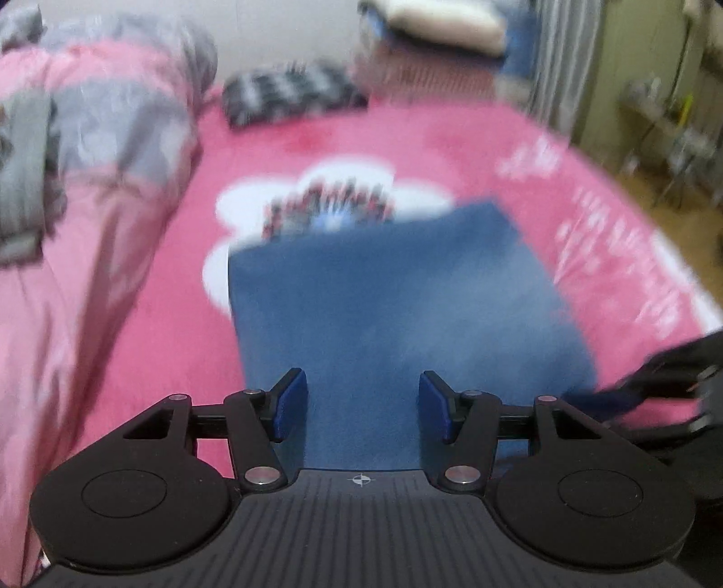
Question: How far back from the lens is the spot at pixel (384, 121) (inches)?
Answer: 18.5 in

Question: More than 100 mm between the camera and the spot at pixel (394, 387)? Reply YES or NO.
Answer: YES

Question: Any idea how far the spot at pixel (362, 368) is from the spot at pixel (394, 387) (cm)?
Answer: 2.1 cm

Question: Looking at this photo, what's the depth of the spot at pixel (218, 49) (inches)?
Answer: 40.5 in

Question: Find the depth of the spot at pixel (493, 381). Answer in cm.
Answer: 18.8 cm

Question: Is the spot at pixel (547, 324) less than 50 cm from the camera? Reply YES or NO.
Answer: YES

